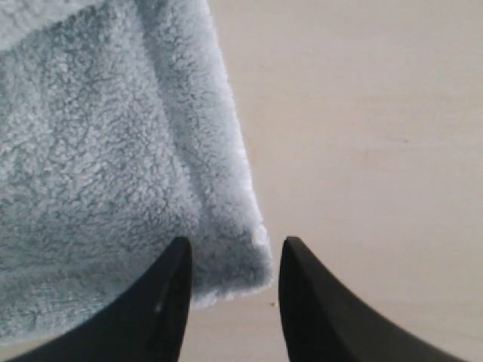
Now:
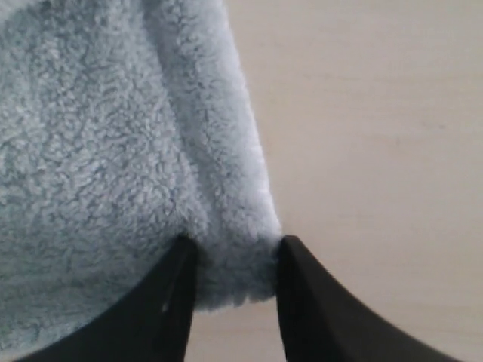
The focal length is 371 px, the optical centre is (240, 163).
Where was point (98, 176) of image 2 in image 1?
[99, 176]
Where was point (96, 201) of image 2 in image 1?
[96, 200]
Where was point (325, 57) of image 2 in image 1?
[304, 79]
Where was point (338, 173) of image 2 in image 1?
[315, 180]
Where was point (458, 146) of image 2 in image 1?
[419, 158]
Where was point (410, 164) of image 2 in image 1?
[378, 174]
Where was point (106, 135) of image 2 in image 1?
[108, 141]
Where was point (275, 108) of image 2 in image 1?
[260, 122]
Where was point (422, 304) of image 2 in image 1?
[390, 301]
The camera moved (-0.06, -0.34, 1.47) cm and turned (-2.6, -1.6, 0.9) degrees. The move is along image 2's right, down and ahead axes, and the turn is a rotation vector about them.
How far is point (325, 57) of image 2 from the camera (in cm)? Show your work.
In image 1: (304, 79)
Lens distortion: small
With the camera's turn undone = (304, 79) rotated by (2.6, 1.6, -0.9) degrees = (314, 60)
Parallax in x = 314 - 325 = -11 px
Pixels from centre = 314 - 240 = 74 px
Depth = (focal length * move right - pixels from centre * move ahead) / parallax = (371 * (-0.06) - 74 * 1.47) / (-11) = (-22.26 - 108.78) / (-11) = -131.04 / (-11) = 11.9 cm
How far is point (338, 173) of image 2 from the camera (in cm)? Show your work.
In image 1: (315, 180)
Lens distortion: small
With the camera's turn undone = (315, 180) rotated by (2.6, 1.6, -0.9) degrees = (326, 162)
Parallax in x = 326 - 338 = -12 px
Pixels from centre = 326 - 240 = 86 px
Depth = (focal length * move right - pixels from centre * move ahead) / parallax = (371 * (-0.06) - 86 * 1.47) / (-12) = (-22.26 - 126.42) / (-12) = -148.68 / (-12) = 12.4 cm
